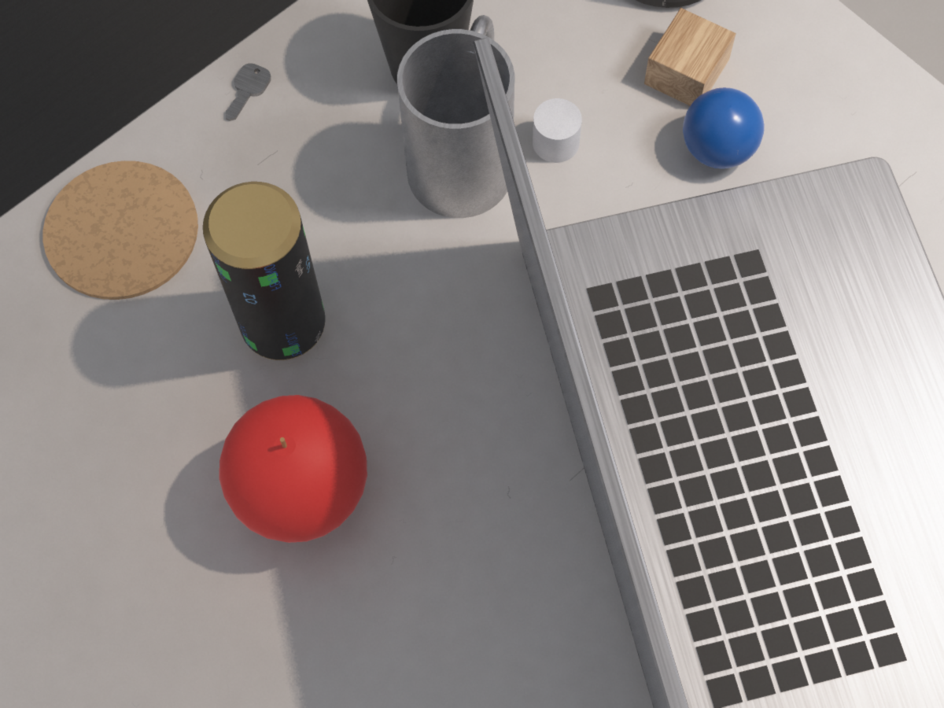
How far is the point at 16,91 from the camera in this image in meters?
1.353

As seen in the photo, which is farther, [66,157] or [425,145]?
[66,157]

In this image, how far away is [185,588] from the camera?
84.2cm

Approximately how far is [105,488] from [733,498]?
369mm

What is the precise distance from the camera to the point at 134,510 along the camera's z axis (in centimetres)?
86.1

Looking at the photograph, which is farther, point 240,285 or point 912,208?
point 912,208

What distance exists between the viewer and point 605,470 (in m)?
0.628

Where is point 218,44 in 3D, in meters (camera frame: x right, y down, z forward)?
(-0.265, -0.323, 1.525)

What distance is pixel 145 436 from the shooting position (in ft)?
2.885

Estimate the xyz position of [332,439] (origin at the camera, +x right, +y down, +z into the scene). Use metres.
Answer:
(-0.077, 0.047, 0.803)

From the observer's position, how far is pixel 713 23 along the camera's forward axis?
3.131ft

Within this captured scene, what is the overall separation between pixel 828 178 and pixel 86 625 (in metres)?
0.529

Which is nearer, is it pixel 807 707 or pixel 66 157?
pixel 807 707

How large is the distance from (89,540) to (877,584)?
0.454 metres

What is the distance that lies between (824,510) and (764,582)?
0.057 metres

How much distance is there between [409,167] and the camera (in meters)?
0.915

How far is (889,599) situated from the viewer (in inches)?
32.37

